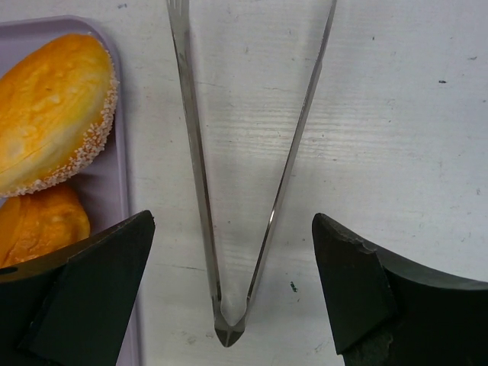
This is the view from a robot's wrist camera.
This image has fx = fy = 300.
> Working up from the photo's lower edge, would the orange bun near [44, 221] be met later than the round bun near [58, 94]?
no
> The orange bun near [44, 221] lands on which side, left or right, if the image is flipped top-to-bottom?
left
